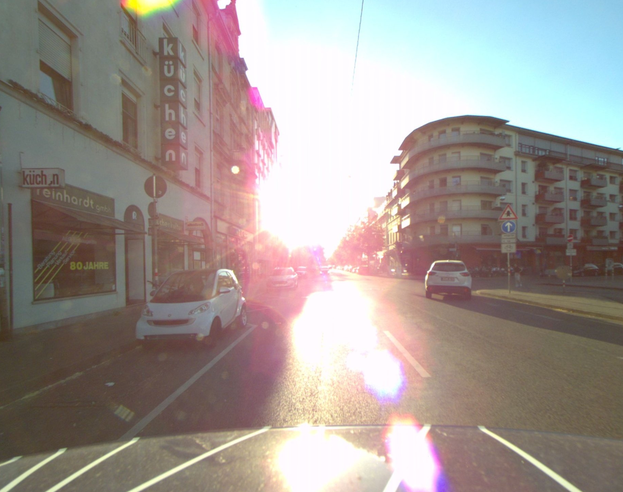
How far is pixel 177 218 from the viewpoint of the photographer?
545 inches

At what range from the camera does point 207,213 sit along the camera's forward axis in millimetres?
17375

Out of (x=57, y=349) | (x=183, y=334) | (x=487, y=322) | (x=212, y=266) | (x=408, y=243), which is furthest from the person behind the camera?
(x=408, y=243)

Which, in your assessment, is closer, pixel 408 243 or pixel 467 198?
pixel 467 198

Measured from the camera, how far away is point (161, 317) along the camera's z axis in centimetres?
585

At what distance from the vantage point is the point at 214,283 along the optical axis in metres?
6.74

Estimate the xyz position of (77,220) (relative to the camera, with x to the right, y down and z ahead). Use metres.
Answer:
(-5.56, -0.56, 7.68)

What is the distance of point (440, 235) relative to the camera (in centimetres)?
3556

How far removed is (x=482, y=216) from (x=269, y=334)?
3394cm

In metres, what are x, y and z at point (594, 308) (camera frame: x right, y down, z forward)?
(9.65, 2.13, 10.09)

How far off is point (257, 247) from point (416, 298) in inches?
716

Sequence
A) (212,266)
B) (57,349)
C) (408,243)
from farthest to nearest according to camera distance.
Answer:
(408,243), (212,266), (57,349)

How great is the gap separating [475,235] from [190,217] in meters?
30.6

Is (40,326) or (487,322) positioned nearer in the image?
(40,326)

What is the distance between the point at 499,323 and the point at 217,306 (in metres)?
7.33

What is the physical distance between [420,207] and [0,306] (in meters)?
39.8

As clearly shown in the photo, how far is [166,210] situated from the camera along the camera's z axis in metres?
13.0

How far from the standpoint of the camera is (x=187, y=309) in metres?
5.92

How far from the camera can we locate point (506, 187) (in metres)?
35.9

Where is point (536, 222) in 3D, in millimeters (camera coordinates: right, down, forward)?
(29213, -2906, 39605)

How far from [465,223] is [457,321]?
30912mm

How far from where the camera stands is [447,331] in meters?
7.07

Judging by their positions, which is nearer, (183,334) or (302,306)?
(183,334)
